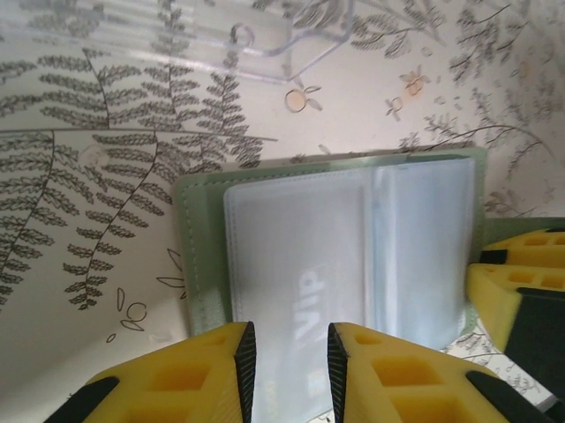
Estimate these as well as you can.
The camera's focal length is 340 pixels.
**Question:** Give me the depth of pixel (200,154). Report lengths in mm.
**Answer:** About 108 millimetres.

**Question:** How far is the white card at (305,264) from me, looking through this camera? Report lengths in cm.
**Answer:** About 12.4 centimetres.

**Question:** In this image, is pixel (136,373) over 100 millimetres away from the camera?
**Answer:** No.

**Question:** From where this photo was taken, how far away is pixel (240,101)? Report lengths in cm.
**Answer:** About 11.2 centimetres.

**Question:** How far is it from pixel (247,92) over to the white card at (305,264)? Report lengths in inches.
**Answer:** About 2.5 inches.

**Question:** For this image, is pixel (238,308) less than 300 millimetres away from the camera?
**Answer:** Yes.

